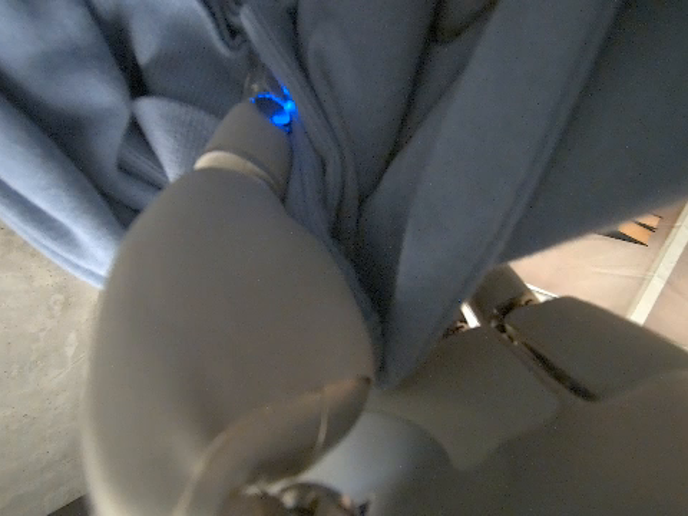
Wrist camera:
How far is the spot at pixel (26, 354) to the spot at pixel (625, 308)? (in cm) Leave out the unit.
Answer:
126.4
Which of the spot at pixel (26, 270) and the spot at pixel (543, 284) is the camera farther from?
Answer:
spot at pixel (26, 270)
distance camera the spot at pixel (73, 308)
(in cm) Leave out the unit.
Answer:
85.2
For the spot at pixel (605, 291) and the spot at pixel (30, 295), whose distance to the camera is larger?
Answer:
spot at pixel (30, 295)
